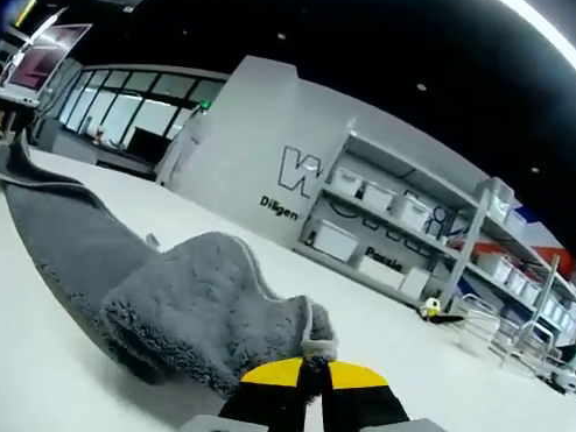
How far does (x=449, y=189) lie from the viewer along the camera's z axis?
78.04 inches

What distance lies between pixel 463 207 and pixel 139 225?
2783mm

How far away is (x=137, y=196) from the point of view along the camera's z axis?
602mm

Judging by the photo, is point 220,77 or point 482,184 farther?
point 220,77

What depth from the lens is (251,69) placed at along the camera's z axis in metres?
2.759

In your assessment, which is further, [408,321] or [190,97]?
[190,97]

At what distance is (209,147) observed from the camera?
108.30 inches

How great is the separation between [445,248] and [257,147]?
225.4 cm

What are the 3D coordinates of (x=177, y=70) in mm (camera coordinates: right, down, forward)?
(-2057, -2734, 3663)

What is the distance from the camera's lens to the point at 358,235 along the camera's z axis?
8.538 feet

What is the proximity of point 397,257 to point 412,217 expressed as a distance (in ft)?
2.392

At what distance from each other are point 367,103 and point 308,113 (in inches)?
30.04

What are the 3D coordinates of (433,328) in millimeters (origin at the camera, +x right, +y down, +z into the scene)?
(459, 350, 628)

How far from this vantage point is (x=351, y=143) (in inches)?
91.59

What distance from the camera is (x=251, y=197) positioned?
108.93 inches

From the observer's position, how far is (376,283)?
2.097m

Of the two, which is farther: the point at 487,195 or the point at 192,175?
the point at 192,175
